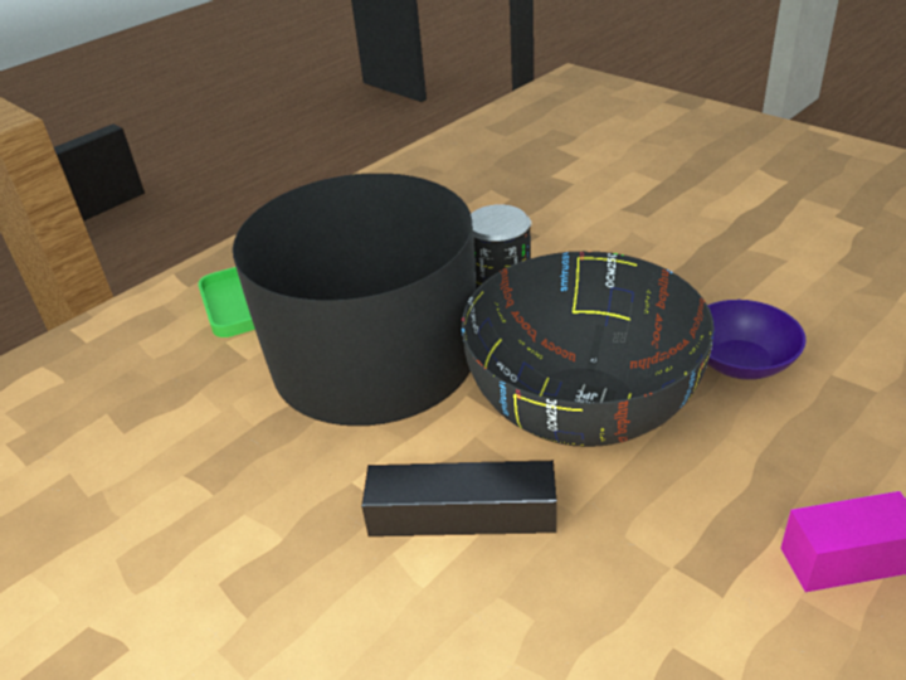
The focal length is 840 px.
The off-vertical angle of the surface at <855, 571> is 0 deg.
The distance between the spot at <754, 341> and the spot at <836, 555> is 30.9 cm.
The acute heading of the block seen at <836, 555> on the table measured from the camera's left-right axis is 9 deg.
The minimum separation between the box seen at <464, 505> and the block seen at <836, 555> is 18.6 cm.
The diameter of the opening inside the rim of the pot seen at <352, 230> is 23.8 cm.
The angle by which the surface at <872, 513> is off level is 0 deg.
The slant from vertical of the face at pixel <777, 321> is 25 deg.
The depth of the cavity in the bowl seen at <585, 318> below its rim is 10.7 cm.
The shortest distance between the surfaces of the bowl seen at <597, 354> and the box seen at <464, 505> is 1.9 cm.
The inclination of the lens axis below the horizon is 39 deg.
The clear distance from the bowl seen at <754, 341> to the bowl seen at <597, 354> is 2.2 cm.
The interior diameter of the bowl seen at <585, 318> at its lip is 22.8 cm.
